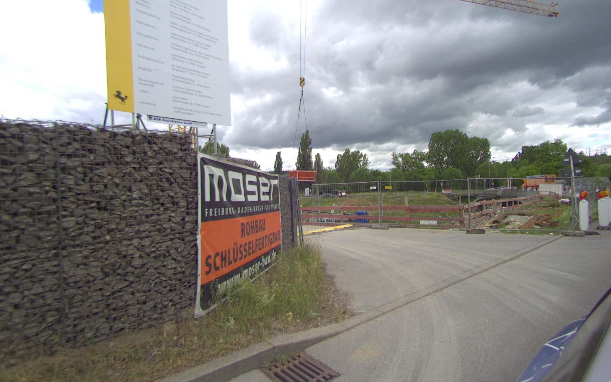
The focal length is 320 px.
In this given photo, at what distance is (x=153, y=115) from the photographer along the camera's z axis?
7072 mm

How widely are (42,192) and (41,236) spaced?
1.14ft

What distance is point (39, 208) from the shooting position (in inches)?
102

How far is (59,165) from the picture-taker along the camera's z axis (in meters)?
2.68

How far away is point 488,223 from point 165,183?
14.6 metres

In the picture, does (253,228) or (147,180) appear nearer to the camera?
(147,180)

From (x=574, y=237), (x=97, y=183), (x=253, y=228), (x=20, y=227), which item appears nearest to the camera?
(x=20, y=227)

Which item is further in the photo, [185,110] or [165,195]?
[185,110]

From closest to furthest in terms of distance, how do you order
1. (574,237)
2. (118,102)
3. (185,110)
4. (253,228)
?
1. (253,228)
2. (118,102)
3. (185,110)
4. (574,237)

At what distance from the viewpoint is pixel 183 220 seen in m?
3.37

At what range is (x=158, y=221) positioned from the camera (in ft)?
10.5

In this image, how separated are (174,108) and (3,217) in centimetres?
541

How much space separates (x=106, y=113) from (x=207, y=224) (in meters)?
4.98

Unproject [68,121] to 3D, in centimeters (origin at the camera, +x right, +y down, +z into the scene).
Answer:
(-202, -55, 274)

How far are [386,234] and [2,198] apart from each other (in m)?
10.6

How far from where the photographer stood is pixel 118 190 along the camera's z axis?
2.96 metres

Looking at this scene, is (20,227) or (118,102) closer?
(20,227)

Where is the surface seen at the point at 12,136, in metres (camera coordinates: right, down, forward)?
(-2.28, -0.39, 2.50)

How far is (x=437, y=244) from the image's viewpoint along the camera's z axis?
9025 millimetres

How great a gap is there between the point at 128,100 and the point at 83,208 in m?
4.69

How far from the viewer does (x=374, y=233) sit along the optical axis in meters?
11.8

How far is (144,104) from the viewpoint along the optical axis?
6.91 m

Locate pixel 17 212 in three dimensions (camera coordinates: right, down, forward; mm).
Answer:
(-2282, 197, 2543)
